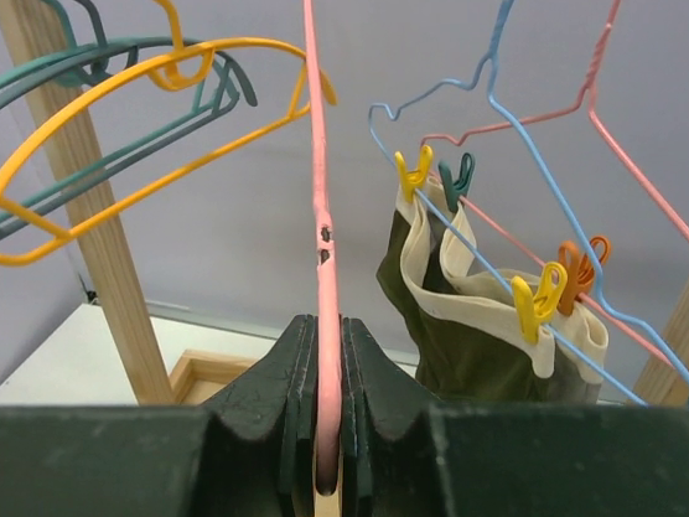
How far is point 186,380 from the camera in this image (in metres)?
0.682

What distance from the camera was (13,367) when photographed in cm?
74.1

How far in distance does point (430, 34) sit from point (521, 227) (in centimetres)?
25.9

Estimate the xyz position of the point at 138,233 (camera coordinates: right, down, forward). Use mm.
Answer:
(-340, -41, 791)

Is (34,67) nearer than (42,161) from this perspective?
Yes

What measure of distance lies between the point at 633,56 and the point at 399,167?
0.878 ft

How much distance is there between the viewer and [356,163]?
0.618m

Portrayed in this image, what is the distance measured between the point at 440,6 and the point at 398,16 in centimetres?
4.4

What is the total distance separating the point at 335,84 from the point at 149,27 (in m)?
0.240

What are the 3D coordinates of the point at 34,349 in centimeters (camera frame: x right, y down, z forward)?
(-51.1, 14.9, 78.0)

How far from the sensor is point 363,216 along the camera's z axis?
0.661m

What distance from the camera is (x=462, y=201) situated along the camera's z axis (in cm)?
44.2

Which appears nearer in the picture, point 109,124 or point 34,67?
point 34,67

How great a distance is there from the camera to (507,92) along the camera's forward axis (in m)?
0.525

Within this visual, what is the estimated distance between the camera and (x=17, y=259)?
0.289m

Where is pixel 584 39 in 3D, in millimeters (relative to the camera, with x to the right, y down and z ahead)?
(235, -215, 480)

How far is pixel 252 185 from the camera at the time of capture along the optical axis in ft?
2.227

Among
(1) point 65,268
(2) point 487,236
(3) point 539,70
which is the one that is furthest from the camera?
(1) point 65,268

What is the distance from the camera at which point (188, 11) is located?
0.557m

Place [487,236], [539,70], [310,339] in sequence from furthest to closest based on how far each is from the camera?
[487,236], [539,70], [310,339]

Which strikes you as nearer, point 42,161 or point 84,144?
point 84,144

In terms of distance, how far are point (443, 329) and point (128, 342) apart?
32.5cm

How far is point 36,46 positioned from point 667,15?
53.5 cm
